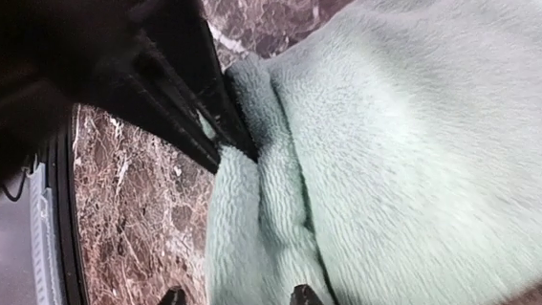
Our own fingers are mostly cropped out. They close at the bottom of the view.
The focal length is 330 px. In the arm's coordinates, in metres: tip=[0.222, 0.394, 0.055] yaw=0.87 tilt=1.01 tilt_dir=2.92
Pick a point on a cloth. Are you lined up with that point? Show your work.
Cloth: pixel (396, 193)
Spot straight below the gripper: (260, 297)
Gap right in the image: about 0.047 m
Gap up in the image: about 0.032 m
Image right, in the arm's axes = (cos(yaw), sin(yaw)) = (cos(0.87), sin(0.87)) = (0.645, 0.764)
Image up, in the arm's axes = (-sin(yaw), cos(yaw)) = (-0.764, 0.645)
Move = gap right * image right + gap up * image up = 0.047 * (0.645, 0.764) + 0.032 * (-0.764, 0.645) = (0.006, 0.057) m
Target = tip + move = (0.222, 0.394) + (0.006, 0.057) = (0.228, 0.451) m
Distance to move = sqrt(0.006^2 + 0.057^2) = 0.057 m
Lined up (within 0.02 m)? 0.057 >= 0.02, so no
